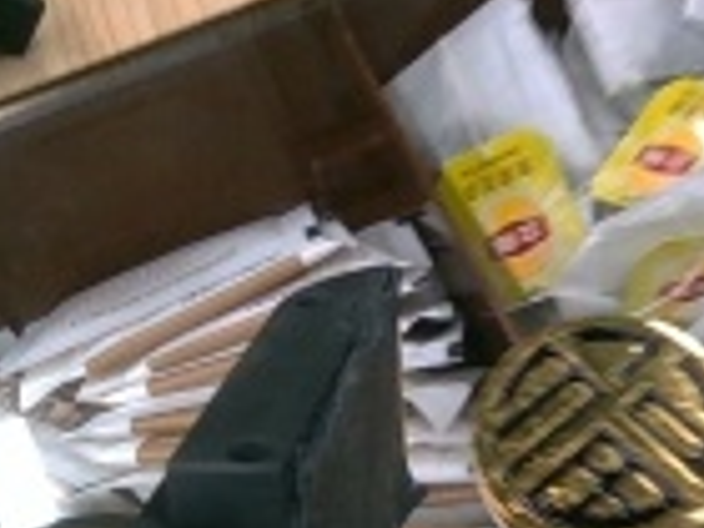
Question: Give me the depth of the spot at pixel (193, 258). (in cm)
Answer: Approximately 22.8 centimeters.

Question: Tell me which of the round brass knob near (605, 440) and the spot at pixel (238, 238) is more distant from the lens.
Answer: The spot at pixel (238, 238).

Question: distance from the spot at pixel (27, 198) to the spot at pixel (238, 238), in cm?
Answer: Approximately 4.1 centimeters.

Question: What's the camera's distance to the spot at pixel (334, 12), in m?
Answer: Approximately 0.224 meters.

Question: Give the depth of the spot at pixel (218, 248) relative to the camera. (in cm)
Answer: Approximately 23.2 centimeters.

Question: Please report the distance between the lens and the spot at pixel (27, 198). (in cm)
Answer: Approximately 23.0 centimeters.

